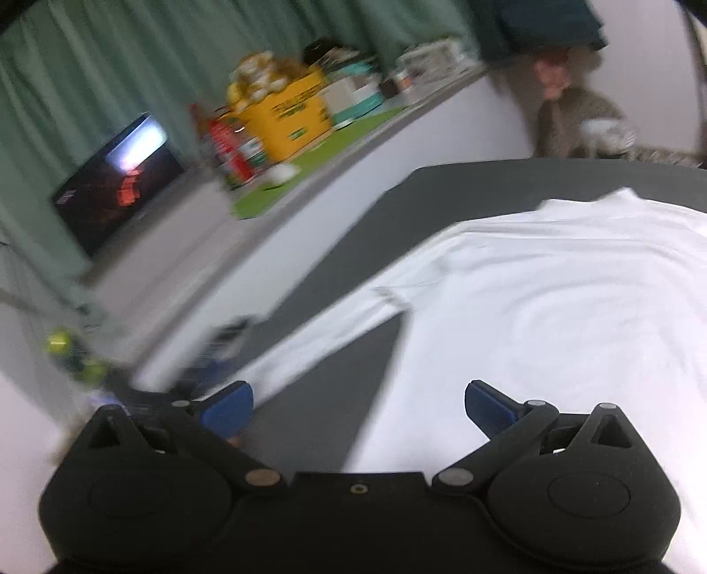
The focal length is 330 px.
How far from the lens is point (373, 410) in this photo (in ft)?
1.101

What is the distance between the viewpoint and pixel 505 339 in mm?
323

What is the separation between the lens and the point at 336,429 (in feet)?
1.101

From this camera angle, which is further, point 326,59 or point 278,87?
point 326,59

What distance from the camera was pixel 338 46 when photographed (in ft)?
3.545

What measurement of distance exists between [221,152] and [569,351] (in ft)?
3.727

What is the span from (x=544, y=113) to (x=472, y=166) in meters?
1.106

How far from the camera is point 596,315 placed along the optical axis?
0.279 meters

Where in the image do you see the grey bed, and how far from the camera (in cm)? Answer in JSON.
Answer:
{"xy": [486, 176], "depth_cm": 58.4}

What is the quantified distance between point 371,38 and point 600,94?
3.662ft

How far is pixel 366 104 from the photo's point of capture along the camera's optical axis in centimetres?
99.0

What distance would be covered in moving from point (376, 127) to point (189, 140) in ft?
2.363

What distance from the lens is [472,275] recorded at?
1.341 feet

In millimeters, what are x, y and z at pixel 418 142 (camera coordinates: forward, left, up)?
(850, -175, 470)

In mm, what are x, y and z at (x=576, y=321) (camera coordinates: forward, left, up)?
(289, -228, -15)

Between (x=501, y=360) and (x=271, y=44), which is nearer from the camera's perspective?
(x=501, y=360)

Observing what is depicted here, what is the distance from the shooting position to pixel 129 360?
0.454 m

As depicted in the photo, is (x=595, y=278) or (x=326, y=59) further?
(x=326, y=59)
